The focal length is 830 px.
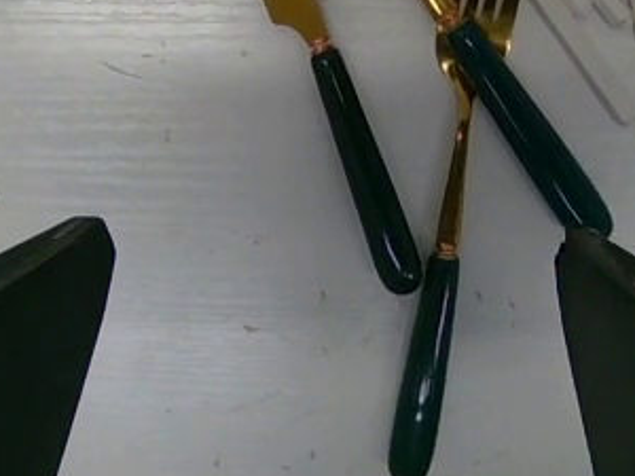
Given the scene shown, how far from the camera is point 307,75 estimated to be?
0.256 metres

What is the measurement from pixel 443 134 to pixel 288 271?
0.220ft

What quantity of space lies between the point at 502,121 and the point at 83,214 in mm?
135

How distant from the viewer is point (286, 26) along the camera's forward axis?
251 mm

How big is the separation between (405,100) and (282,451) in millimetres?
127

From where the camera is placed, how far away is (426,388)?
279mm

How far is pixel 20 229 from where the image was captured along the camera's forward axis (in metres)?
0.269

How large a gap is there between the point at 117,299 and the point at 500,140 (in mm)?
134

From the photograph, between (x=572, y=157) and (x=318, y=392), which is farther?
(x=318, y=392)

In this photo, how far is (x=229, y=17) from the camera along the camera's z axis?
251mm

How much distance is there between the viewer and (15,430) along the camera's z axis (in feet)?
0.391

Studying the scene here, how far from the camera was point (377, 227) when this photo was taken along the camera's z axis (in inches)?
10.21

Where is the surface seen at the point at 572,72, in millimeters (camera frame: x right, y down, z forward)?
(81, -53, 258)

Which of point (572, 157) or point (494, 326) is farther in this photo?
point (494, 326)

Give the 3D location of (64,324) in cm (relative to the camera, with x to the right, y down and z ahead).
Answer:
(-4.0, 1.3, 13.5)

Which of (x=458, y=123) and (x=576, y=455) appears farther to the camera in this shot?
(x=576, y=455)

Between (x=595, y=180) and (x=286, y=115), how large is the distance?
10.3 centimetres

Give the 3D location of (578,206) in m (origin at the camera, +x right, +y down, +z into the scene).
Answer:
(0.082, -0.010, 0.257)

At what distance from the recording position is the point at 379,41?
0.254 meters

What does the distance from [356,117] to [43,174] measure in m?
0.100

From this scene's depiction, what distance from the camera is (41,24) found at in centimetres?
25.0
